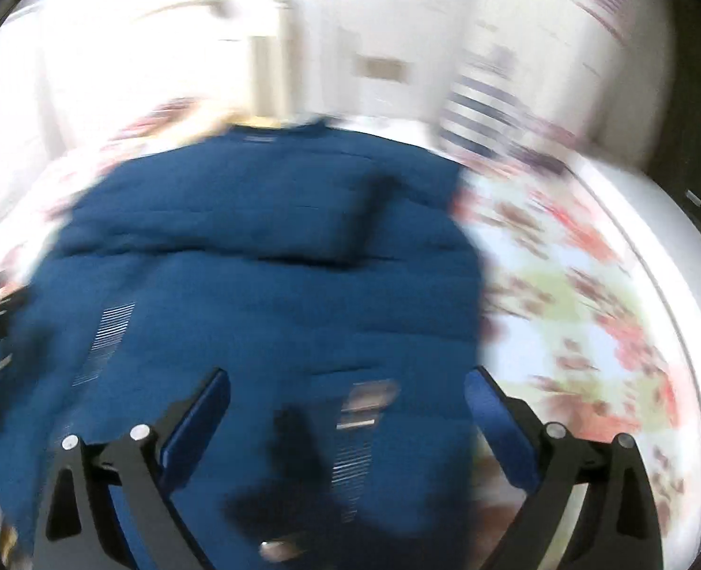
depth to the spot at 182,311: 175 millimeters.
lens-to-spot at 307,179 distance: 228 millimeters.
lens-to-spot at 466,492 distance: 113 millimeters.
point-to-point distance the spot at 313,215–the spot at 182,311: 115 millimeters.
